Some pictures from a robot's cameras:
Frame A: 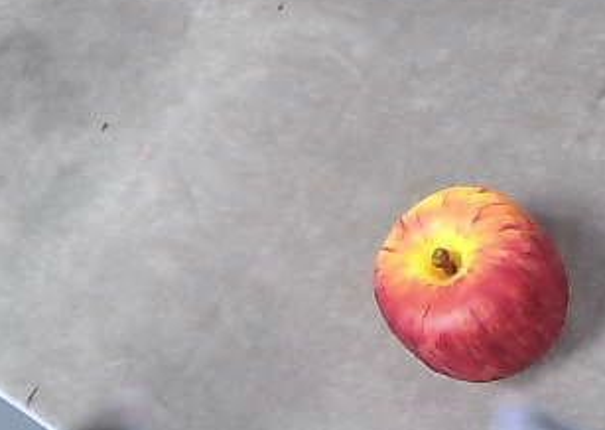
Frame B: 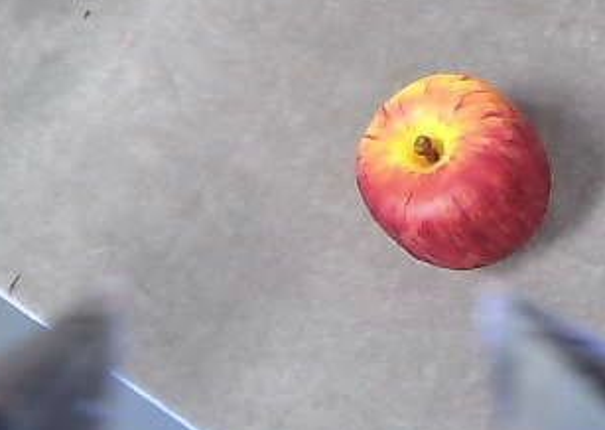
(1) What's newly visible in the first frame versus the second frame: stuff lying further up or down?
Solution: Up.
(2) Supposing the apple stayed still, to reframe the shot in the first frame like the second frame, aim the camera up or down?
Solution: Down.
